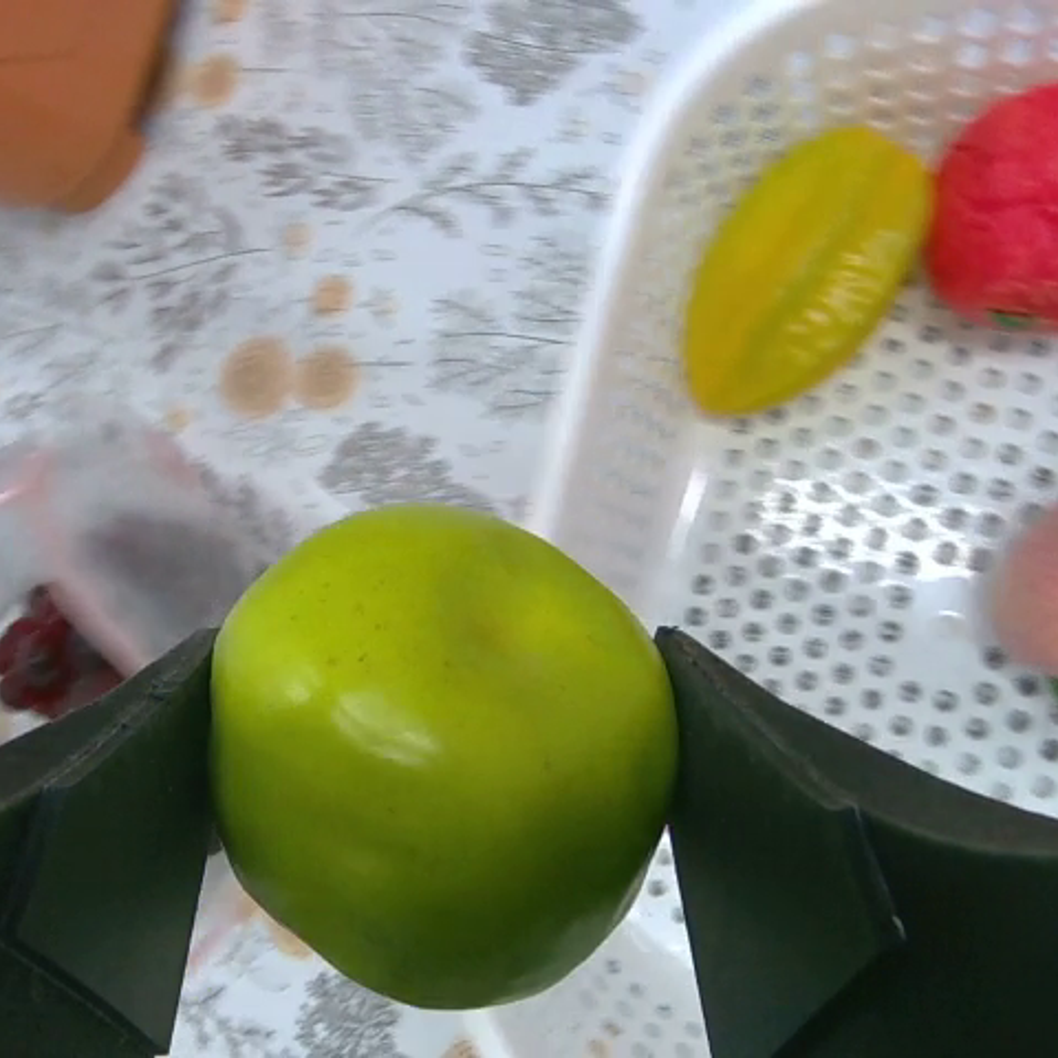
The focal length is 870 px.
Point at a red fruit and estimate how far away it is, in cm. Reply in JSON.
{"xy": [1043, 241], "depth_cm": 22.9}
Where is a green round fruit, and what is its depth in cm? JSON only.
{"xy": [446, 737], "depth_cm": 10.4}
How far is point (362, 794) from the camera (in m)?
0.103
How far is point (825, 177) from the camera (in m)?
0.262
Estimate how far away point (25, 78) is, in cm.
38.0
